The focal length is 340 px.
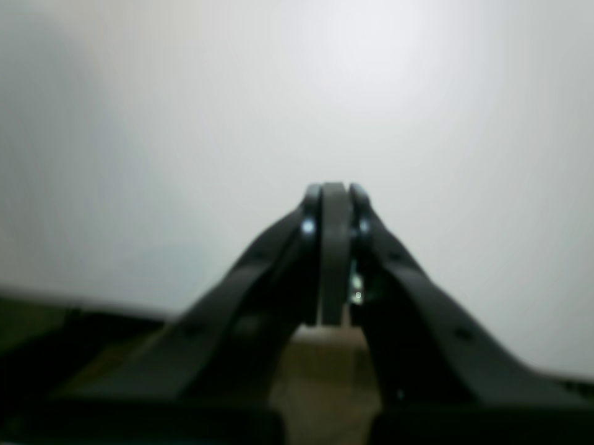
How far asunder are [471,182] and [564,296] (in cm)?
7.1

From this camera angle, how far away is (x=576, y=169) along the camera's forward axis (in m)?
0.143

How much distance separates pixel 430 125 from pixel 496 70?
0.038 metres

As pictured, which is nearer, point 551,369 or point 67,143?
point 551,369

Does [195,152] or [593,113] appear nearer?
[593,113]

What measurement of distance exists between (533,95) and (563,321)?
0.109m

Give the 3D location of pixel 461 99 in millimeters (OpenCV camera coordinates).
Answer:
(80, -60, 156)

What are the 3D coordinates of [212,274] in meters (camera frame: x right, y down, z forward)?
(-0.051, 0.032, 0.210)

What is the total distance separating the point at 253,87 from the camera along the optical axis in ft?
0.620

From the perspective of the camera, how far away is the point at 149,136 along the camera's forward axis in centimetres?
21.3

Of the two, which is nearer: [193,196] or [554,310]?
[554,310]

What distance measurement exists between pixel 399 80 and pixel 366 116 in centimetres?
2.3

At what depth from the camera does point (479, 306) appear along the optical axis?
16.2 cm

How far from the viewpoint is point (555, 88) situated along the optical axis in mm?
143

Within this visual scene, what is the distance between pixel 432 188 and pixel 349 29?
0.300 ft

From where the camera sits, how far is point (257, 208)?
0.196 meters

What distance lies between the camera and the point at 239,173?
19.7 cm

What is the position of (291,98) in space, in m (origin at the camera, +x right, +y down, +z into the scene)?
(-0.002, -0.067, 0.183)

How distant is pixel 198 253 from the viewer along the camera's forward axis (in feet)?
0.696

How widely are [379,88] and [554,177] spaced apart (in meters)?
0.093

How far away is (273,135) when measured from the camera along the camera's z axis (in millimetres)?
188
